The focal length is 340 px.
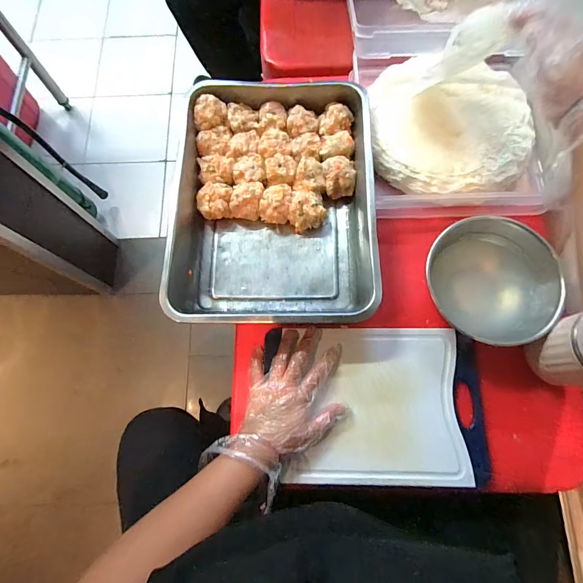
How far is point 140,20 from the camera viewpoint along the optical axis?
4.944 feet

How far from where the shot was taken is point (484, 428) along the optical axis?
0.456 meters

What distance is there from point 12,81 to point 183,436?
1.333 m

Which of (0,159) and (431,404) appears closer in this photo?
(431,404)

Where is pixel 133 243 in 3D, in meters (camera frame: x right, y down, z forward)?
(-0.537, -0.163, 1.175)

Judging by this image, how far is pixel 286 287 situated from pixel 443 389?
25.9 cm

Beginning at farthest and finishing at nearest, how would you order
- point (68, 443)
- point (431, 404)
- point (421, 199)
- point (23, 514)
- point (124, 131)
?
point (124, 131), point (68, 443), point (23, 514), point (421, 199), point (431, 404)

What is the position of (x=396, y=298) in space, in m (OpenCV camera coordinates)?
(0.161, 0.011, 0.529)

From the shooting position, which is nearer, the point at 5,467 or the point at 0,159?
the point at 0,159

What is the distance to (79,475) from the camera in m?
1.092

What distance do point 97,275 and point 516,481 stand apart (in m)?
1.117

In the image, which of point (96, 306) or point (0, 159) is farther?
point (96, 306)

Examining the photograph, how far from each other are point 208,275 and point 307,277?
151mm

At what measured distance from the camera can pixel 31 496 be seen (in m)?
1.036

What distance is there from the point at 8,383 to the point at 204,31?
1.204m

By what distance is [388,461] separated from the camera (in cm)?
44.8

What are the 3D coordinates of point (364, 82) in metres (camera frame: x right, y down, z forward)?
(0.133, -0.380, 0.627)

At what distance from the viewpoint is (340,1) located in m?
0.671

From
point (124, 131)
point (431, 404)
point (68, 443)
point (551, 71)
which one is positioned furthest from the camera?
point (124, 131)

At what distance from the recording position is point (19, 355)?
113.3cm

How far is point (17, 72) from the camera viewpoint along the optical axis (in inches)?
45.18

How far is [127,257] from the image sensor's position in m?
1.174

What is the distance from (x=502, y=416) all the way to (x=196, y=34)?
40.06 inches
